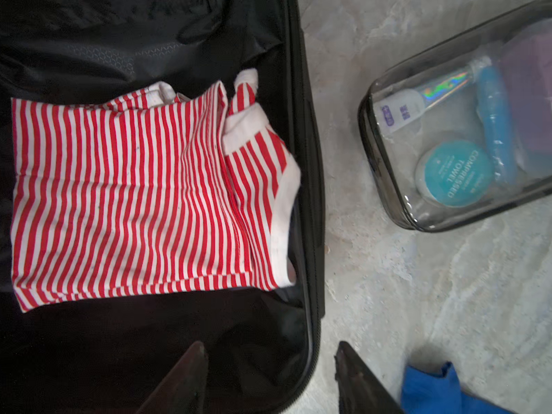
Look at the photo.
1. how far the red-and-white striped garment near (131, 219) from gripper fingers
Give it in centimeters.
19.3 cm away.
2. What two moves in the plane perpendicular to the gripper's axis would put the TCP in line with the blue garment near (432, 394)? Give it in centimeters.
To center the blue garment near (432, 394) on the tool axis, the gripper moves 16.5 cm right and 15.2 cm down.
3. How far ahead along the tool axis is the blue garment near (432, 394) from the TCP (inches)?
Estimated 2.7 in.
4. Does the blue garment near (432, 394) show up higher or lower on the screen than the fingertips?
In the picture, the blue garment near (432, 394) appears lower than the fingertips.
